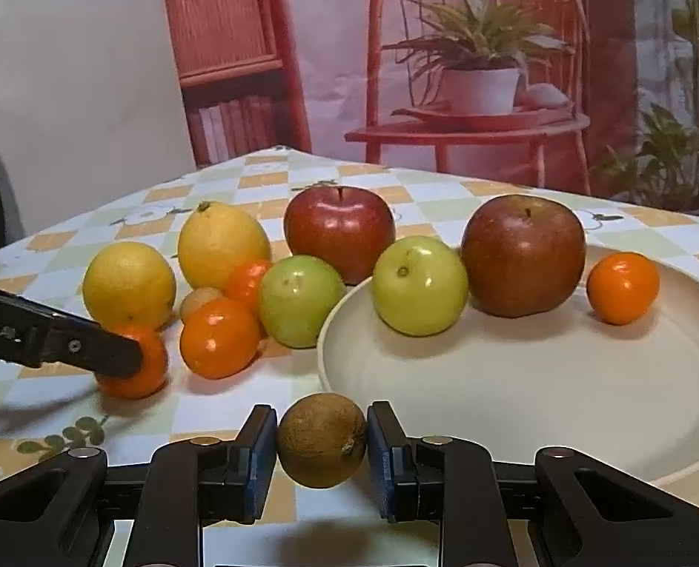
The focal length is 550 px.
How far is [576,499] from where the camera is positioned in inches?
2.84

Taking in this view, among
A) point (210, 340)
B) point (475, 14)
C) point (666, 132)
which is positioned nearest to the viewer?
point (210, 340)

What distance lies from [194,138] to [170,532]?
3.108 ft

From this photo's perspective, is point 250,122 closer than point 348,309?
No

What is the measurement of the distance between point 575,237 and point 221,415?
0.616ft

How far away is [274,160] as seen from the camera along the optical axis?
0.68 metres

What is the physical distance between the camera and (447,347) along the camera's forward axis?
26.2cm

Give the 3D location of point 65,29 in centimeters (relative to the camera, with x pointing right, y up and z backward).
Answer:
(-67.0, 61.0, -109.5)

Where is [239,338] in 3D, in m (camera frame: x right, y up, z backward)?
(-0.052, -0.026, -0.257)

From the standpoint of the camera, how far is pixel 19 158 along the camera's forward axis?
1212mm

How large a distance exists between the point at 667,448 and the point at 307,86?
2.789 feet

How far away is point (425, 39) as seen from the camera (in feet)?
2.88

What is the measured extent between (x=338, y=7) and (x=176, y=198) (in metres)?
0.49

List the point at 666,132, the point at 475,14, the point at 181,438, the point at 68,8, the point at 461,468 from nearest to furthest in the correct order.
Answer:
the point at 461,468, the point at 181,438, the point at 475,14, the point at 666,132, the point at 68,8

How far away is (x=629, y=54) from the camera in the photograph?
892 mm

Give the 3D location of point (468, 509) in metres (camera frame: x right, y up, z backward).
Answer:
(0.018, -0.033, -0.076)

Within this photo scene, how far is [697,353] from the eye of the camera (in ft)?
0.72

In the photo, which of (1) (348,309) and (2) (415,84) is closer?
(1) (348,309)

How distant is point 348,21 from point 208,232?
0.69 metres

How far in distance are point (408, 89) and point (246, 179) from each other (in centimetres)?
43.7

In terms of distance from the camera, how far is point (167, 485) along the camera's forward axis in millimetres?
82

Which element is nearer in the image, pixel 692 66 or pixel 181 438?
pixel 181 438

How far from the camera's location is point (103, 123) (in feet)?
3.94
